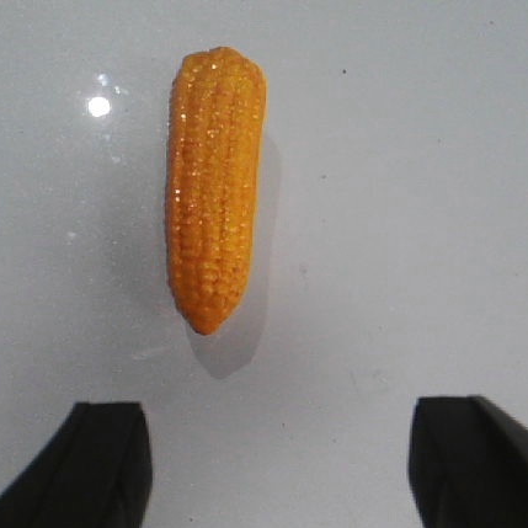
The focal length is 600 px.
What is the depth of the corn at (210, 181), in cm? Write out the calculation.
Actual size: about 13.5 cm
Edges: (196, 329), (223, 46)
Size in pixels = sqrt((223 - 196)^2 + (329 - 46)^2) = 284 px
Distance = focal length * actual size / size in pixels = 600 * 13.5 / 284 = 28.5 cm
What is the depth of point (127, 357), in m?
0.288
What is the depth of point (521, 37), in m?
0.356
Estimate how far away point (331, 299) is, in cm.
30.4
